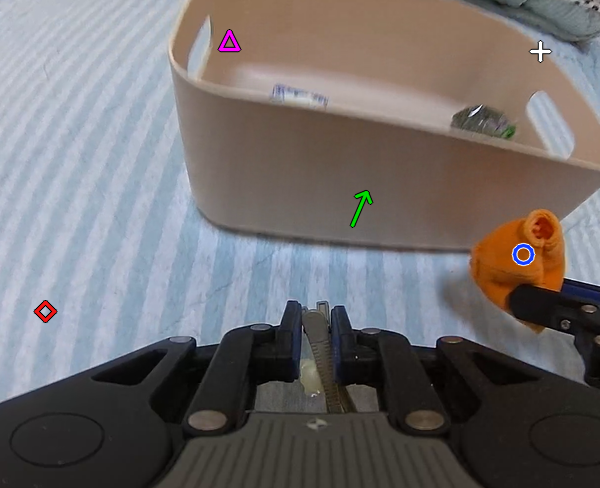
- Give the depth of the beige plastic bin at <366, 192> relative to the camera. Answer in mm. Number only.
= 185
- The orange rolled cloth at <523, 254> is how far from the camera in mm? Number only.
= 157
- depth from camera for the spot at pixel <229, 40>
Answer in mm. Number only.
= 269
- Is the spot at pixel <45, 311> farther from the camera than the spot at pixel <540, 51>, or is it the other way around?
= spot at pixel <540, 51>
